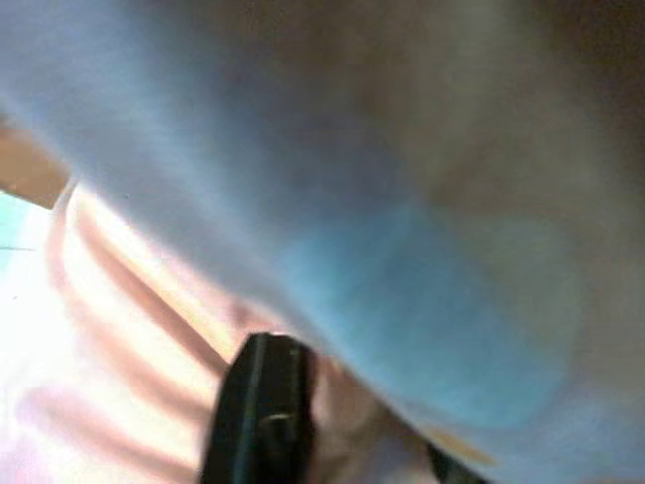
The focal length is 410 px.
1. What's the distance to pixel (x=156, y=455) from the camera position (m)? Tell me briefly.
The distance between the lens and pixel (x=156, y=455) is 0.100 meters.
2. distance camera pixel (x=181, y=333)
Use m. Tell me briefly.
Pixel (x=181, y=333) lies at roughly 0.103 meters from the camera.
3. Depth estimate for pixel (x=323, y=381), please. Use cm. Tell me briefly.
Pixel (x=323, y=381) sits 8.0 centimeters from the camera.
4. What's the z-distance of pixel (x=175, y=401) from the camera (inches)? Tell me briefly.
Relative to the camera, pixel (x=175, y=401) sits at a depth of 4.0 inches.
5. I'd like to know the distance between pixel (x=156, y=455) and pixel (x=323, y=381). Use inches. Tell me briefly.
Pixel (x=156, y=455) and pixel (x=323, y=381) sit about 2.0 inches from each other.
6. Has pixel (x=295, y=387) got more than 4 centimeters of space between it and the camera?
yes
